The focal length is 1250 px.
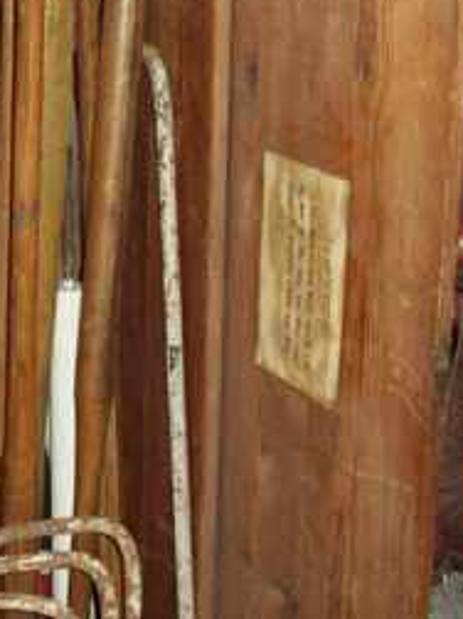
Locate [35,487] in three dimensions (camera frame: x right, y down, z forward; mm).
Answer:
(-235, 214, 1497)

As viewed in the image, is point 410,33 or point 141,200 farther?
point 141,200

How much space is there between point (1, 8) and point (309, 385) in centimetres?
54

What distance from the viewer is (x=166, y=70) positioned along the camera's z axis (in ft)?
4.67

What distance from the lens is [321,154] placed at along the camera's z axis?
4.08ft

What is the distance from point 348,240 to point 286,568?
415mm

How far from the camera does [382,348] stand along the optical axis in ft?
4.01

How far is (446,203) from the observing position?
1.12m

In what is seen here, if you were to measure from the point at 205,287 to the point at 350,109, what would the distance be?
329 mm

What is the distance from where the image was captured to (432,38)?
109cm

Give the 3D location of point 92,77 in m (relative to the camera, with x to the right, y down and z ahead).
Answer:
(-0.16, -0.27, 1.43)

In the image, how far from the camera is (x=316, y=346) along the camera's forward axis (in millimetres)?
1306

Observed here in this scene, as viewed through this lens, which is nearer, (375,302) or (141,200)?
(375,302)

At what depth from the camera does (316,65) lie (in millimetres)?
1221

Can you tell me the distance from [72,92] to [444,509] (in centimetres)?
93

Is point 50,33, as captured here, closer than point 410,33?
No

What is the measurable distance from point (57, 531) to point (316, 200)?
454 mm

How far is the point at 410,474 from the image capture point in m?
1.24

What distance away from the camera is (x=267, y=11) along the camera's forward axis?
4.20 feet

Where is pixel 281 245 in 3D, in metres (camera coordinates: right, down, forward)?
(0.05, -0.07, 1.33)

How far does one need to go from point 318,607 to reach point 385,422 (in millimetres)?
265
